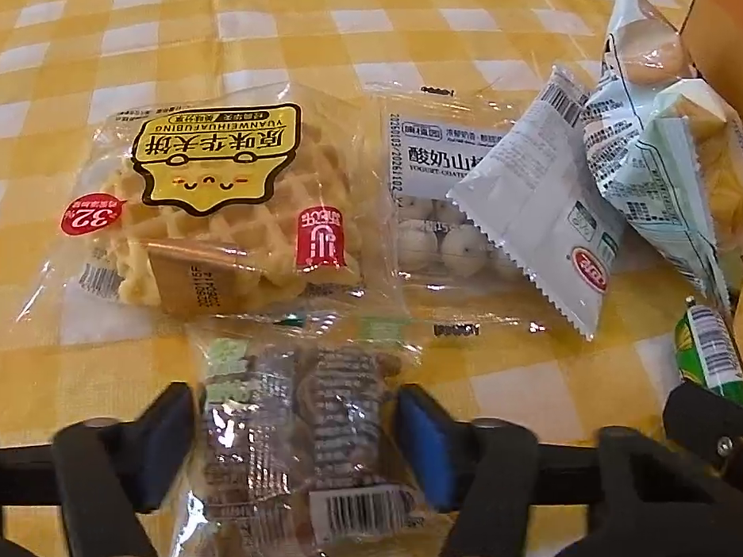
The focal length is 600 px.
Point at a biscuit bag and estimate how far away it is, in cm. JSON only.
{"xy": [670, 152], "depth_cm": 13.0}
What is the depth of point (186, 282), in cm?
15.5
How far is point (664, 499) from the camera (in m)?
0.07
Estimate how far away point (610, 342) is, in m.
0.17
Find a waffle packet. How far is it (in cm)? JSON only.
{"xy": [238, 203], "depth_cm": 16.5}
